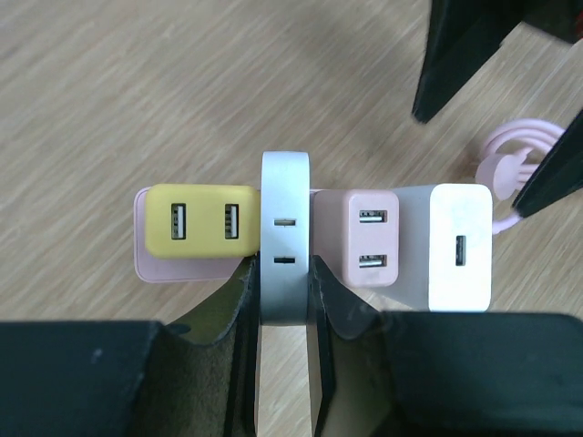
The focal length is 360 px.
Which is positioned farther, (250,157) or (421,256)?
(250,157)

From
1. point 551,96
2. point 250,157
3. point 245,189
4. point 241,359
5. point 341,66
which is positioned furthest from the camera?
point 551,96

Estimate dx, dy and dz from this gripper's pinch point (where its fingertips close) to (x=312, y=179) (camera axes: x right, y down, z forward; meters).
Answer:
(0.020, -0.051, 0.144)

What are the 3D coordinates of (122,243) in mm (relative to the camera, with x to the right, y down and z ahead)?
(-126, 17, 265)

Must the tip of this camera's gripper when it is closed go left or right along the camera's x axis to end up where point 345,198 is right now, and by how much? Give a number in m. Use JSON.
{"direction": "right", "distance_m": 0.024}

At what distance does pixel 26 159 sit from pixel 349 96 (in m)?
0.259

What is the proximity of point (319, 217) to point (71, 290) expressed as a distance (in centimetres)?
20.0

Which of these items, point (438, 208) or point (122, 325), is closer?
point (122, 325)

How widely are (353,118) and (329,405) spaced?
0.267 meters

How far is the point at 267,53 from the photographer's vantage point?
0.304m

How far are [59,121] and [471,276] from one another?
29.7 cm

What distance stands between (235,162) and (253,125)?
35 mm

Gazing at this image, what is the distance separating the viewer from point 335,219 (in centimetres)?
14.7

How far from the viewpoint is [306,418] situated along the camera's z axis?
0.266 metres

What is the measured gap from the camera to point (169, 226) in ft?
0.420

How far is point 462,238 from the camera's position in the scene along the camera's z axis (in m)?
0.139

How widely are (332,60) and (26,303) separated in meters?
0.304

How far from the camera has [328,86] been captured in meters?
0.307

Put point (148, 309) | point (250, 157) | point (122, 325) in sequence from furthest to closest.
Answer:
point (250, 157)
point (148, 309)
point (122, 325)

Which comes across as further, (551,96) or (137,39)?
(551,96)

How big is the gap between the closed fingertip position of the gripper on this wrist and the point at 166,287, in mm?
150

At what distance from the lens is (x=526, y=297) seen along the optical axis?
1.006 feet

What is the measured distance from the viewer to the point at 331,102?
305 millimetres

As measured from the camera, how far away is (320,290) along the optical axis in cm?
10.3

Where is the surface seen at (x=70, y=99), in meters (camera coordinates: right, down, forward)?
(-0.172, -0.094, 0.274)

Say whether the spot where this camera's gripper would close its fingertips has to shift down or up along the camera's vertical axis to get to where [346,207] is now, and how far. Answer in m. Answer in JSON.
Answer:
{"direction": "up", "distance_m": 0.023}

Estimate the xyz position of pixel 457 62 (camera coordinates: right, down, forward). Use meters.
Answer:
(0.098, -0.094, 0.210)
